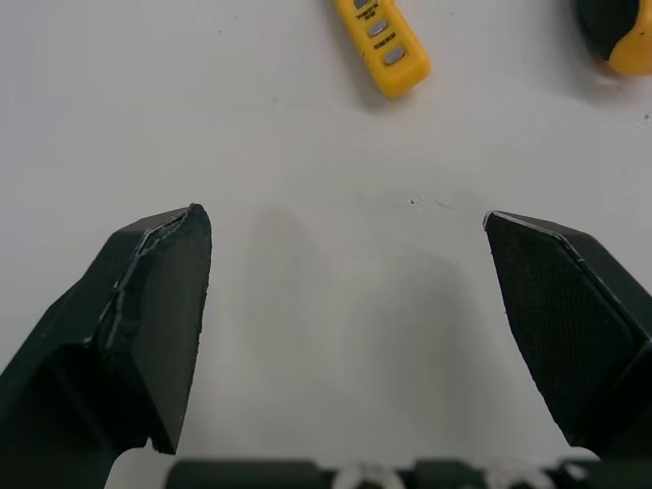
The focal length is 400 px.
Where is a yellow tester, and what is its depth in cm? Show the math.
Location: (394, 56)
Edges: (361, 51), (408, 25)
Apparent size = √((408 - 361)² + (51 - 25)²) = 54 px
Physical size ≈ 1.8 cm
Distance from the camera = focal length · physical size / apparent size = 400 · 1.8 / 54 = 13.3 cm
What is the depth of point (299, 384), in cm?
10.6
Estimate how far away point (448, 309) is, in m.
0.105
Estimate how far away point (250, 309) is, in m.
0.117
